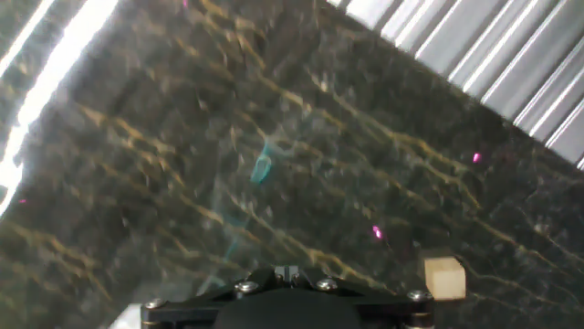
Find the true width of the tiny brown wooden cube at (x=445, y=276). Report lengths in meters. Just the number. 0.036
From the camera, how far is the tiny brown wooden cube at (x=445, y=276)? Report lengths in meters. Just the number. 0.386
